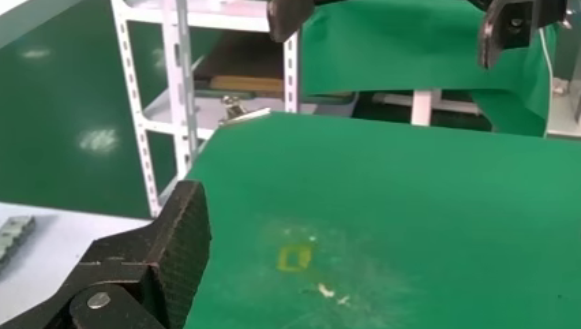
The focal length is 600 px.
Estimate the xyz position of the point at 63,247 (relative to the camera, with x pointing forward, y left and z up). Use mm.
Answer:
(771, 280, -104)

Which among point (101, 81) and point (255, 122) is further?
point (101, 81)

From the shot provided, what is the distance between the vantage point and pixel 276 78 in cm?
187.3

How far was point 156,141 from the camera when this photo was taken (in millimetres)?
2218

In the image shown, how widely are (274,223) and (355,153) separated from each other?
0.543 ft

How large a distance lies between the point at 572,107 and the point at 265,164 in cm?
156.4

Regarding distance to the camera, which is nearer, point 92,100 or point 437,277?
point 437,277

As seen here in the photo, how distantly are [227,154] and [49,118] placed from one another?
197.4 cm

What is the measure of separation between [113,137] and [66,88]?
506 mm

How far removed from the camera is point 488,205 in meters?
0.651

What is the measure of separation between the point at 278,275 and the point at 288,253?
3.0cm

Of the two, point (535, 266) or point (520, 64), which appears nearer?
point (535, 266)

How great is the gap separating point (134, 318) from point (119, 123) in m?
2.446

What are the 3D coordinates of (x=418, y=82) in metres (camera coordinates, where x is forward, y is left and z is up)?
(1.458, -0.320, 0.205)

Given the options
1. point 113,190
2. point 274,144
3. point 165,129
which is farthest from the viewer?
point 113,190

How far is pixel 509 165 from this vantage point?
0.717 meters

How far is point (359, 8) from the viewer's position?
1366mm

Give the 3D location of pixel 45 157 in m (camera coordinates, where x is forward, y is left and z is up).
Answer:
(2.266, 0.885, 0.025)

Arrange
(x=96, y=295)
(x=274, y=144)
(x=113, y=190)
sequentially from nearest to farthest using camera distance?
(x=96, y=295)
(x=274, y=144)
(x=113, y=190)

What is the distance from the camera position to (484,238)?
1.985ft

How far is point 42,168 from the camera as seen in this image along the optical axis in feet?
7.263

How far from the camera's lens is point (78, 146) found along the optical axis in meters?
2.321

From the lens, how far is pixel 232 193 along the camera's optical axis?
674 millimetres
